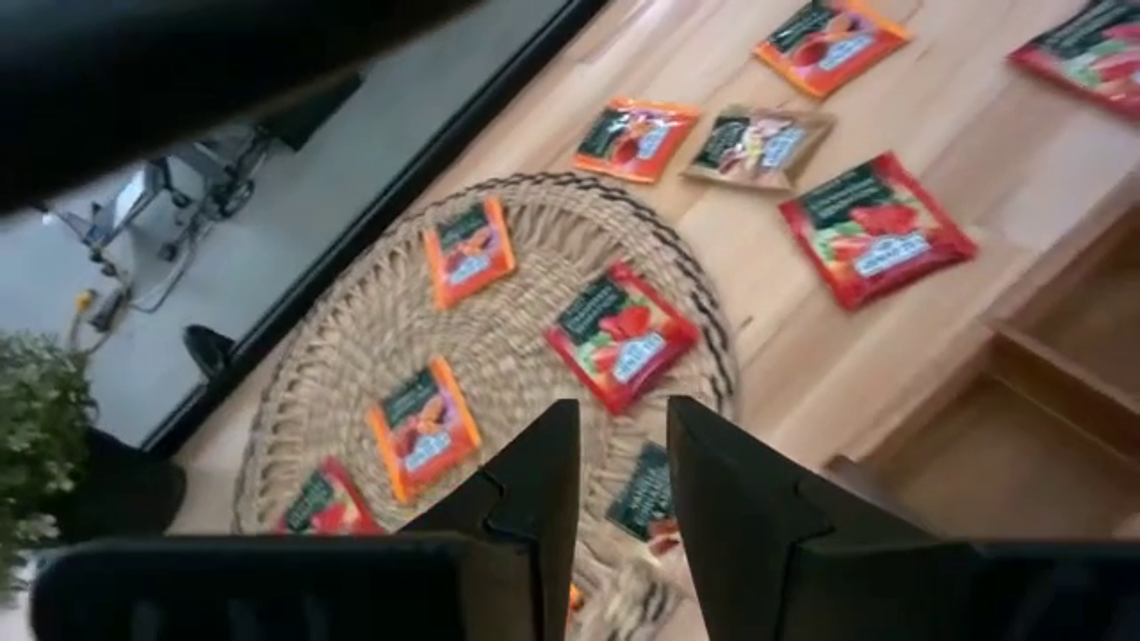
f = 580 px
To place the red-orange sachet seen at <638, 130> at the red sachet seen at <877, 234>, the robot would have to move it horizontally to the right in the image.
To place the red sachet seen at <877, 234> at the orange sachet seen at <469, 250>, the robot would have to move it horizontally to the left in the image.
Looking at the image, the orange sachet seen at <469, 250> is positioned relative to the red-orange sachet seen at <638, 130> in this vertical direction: down.
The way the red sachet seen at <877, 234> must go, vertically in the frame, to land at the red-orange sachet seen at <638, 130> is up.
